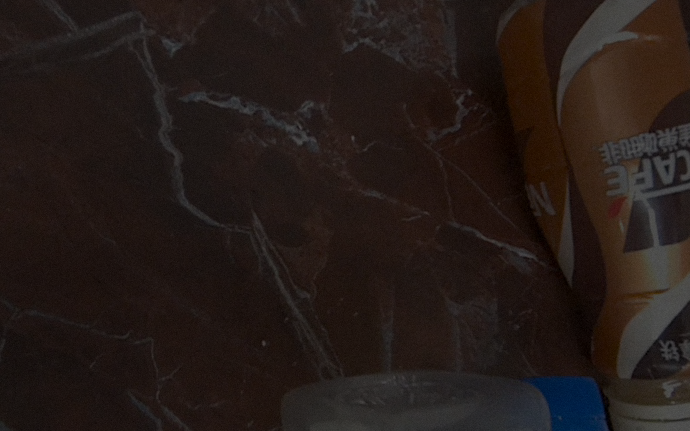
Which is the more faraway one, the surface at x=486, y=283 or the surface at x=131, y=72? The surface at x=486, y=283
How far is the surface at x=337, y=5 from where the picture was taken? 25.2 centimetres
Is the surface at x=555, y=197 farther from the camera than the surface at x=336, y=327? Yes
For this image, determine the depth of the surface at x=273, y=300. 20.4 centimetres
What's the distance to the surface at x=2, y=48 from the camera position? 17.5 centimetres
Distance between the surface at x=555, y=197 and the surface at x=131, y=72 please 16.3 centimetres
